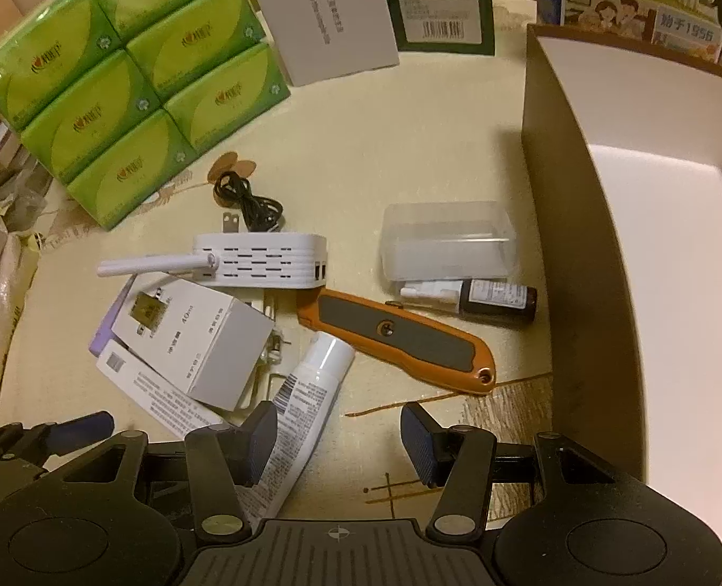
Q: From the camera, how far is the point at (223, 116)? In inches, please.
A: 15.3 inches.
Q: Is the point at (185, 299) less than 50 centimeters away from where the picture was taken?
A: Yes.
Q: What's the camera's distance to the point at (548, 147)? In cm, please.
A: 22.4 centimeters.
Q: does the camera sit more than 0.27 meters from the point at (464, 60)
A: Yes.
